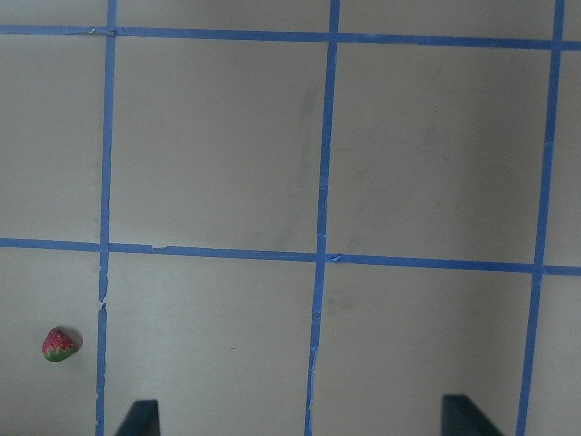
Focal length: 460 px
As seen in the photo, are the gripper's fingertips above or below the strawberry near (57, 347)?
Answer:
below
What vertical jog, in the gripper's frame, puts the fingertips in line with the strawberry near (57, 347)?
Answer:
3.8 in down
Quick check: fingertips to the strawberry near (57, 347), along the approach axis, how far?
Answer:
13.4 in
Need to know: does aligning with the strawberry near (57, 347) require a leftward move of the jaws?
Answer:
yes
